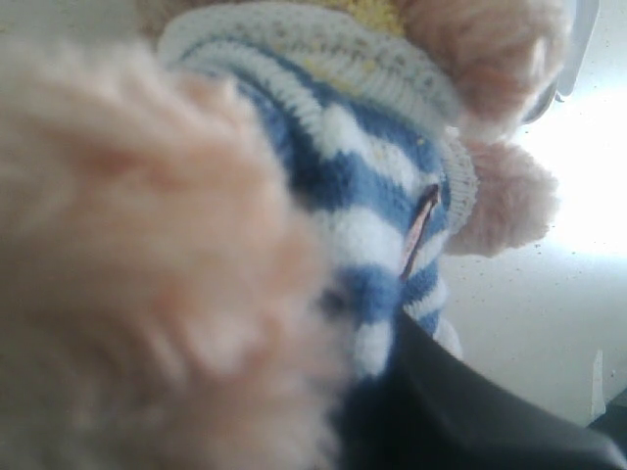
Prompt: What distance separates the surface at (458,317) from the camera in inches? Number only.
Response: 14.2

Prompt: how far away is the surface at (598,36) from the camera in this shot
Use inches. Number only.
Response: 22.2

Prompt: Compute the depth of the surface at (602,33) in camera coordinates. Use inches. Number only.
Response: 22.5

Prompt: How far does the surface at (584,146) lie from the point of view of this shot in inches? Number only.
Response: 20.0

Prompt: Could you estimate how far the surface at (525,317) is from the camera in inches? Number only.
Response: 16.4

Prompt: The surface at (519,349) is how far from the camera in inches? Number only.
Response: 16.4

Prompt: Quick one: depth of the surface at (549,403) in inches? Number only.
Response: 17.6

